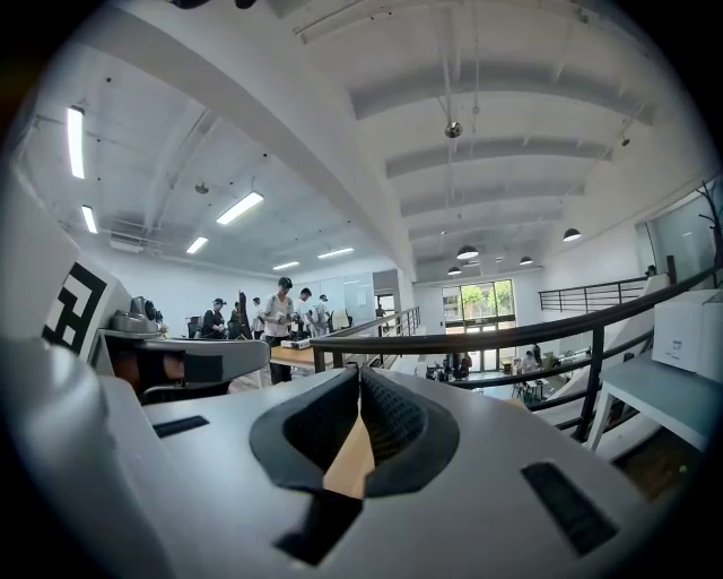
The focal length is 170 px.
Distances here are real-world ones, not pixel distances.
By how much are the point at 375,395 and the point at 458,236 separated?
594.9cm

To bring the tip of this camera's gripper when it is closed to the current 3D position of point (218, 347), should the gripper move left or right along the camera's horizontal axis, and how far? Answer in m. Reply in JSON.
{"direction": "left", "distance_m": 0.098}

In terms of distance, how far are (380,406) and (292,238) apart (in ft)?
18.58

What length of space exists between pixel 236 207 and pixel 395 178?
115.48 inches

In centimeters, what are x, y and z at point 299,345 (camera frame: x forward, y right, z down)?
(169.4, -64.4, 65.0)

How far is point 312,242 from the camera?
5.34 meters

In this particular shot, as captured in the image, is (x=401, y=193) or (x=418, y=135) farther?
(x=401, y=193)

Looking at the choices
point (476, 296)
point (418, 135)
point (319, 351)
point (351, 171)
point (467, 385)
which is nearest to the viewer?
point (467, 385)

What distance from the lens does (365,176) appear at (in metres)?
1.93

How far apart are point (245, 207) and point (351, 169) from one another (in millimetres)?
1890

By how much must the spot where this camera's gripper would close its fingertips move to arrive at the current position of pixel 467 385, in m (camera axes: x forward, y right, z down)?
(0.534, 0.494, 0.409)

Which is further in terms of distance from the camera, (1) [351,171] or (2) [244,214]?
(2) [244,214]

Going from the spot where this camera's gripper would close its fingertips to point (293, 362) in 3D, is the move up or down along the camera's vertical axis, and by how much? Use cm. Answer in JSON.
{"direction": "down", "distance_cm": 63.4}

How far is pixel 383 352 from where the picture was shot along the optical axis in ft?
2.61

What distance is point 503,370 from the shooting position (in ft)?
15.28

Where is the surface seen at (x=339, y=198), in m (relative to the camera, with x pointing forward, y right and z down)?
(1.448, -0.193, -0.779)

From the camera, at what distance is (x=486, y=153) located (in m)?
2.11

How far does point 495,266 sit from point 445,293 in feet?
6.76

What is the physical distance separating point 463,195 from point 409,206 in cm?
136.1

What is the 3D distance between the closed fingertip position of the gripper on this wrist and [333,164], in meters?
1.48

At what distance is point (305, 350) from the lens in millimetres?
1675

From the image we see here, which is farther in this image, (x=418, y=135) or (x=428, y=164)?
(x=428, y=164)

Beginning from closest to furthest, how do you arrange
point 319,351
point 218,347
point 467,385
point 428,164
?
point 218,347 → point 467,385 → point 319,351 → point 428,164

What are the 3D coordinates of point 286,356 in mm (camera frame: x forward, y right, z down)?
(1475, -706, 690)

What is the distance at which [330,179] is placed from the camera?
118.9cm

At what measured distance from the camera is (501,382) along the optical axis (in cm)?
57.6

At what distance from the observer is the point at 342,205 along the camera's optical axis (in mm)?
1557
